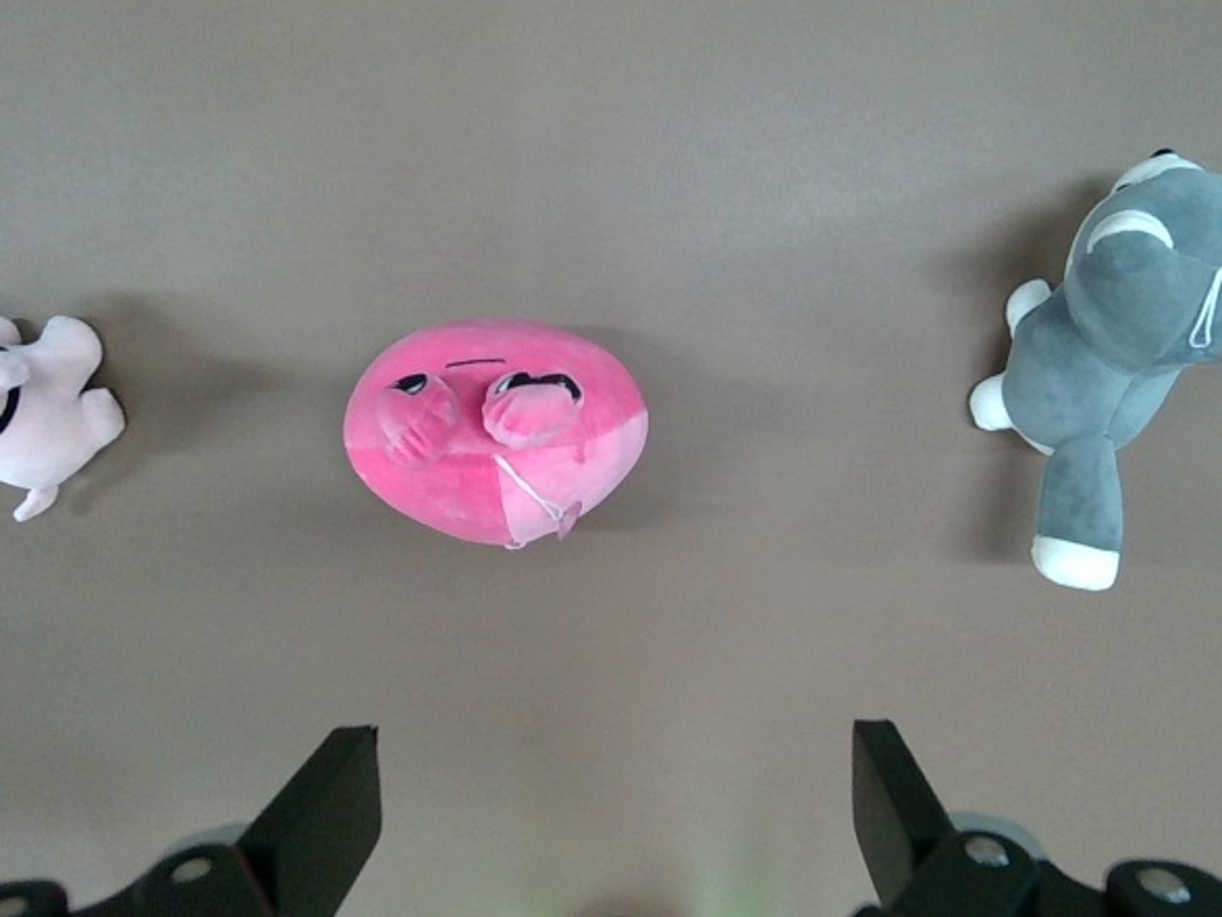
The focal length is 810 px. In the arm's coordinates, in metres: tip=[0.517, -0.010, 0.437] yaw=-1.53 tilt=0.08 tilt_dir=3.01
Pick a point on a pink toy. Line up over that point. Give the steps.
Pink toy: at (491, 429)
Spot straight below the gripper: (657, 407)
Offset right in the image ≈ -0.081 m
Offset up in the image ≈ 0.018 m, ignoring height (the point only appears below the landing spot because of the viewpoint)
Image right, in the arm's axes = (cos(yaw), sin(yaw)) = (cos(-1.53), sin(-1.53)) = (0.041, -0.999)
Image up, in the arm's axes = (-sin(yaw), cos(yaw)) = (0.999, 0.041)
Move = offset right * image right + offset up * image up = -0.081 * (0.041, -0.999) + 0.018 * (0.999, 0.041) = (0.015, 0.082) m
Goal = tip + move = (0.517, -0.010) + (0.015, 0.082) = (0.532, 0.072) m
Length of the move = sqrt(0.015^2 + 0.082^2) = 0.083 m
Already lined up (within 0.02 m)? 0.083 >= 0.02, so no
